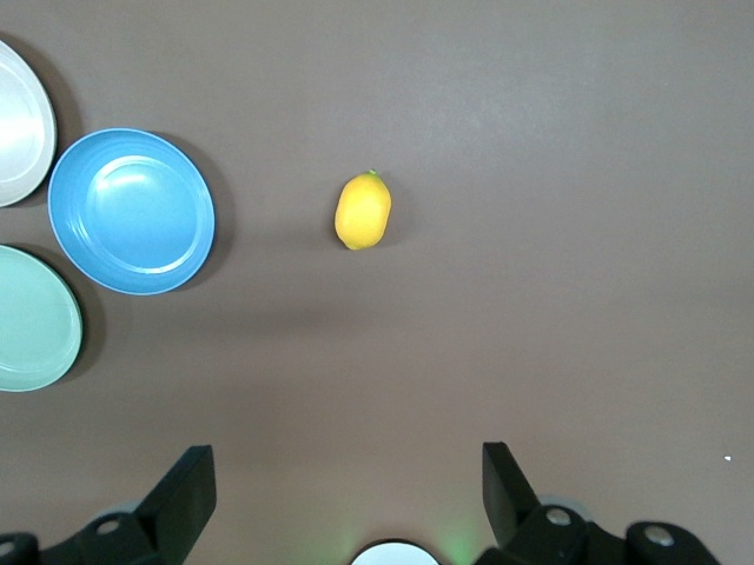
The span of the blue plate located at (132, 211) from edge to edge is 19.6 centimetres.
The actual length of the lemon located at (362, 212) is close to 9.4 centimetres.
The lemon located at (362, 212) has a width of 5.7 centimetres.
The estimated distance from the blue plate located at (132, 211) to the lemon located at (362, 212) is 28.9 centimetres.
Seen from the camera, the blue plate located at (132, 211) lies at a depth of 55.5 centimetres.
